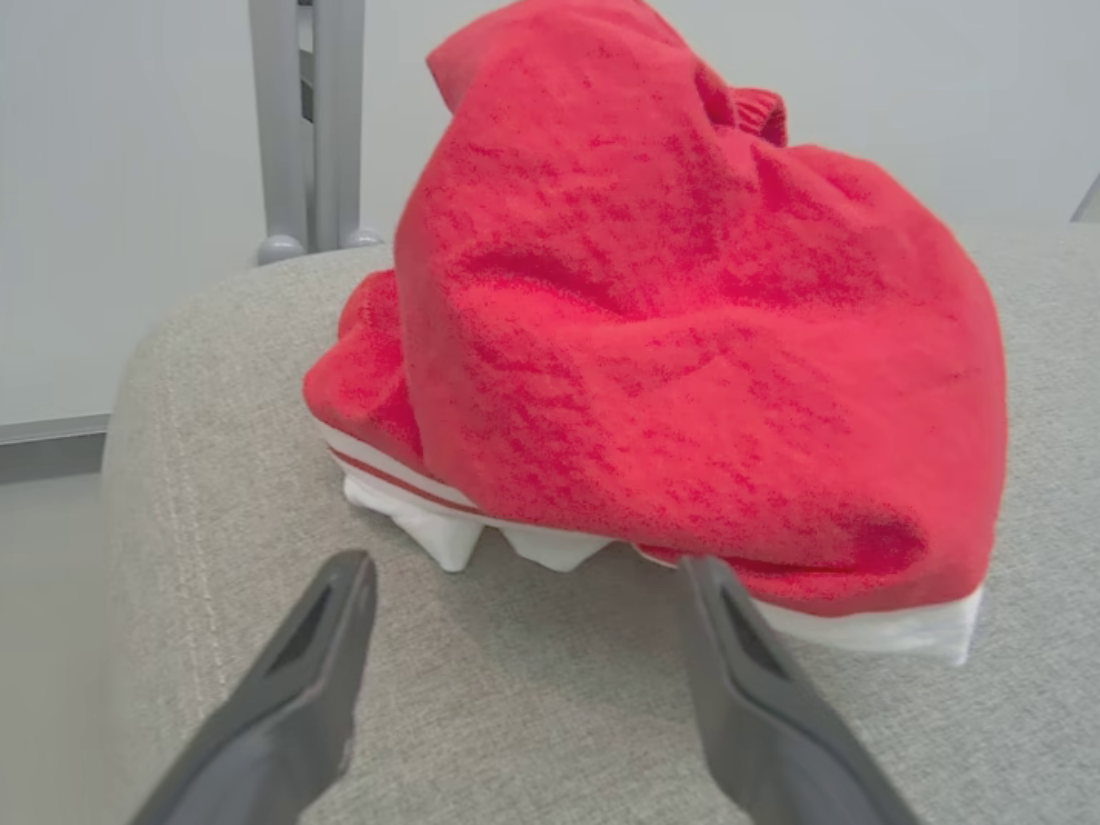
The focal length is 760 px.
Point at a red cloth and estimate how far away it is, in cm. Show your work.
Location: (671, 348)
Edge pixels: (412, 192), (1005, 421)
Size in pixels = √((1005 - 412)² + (421 - 192)²) = 636 px
Real size ≈ 13.3 cm
Distance from the camera = focal length · real size / size in pixels = 760 · 13.3 / 636 = 15.9 cm
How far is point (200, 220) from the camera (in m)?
0.59
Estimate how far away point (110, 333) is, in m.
0.62
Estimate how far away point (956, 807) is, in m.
0.18
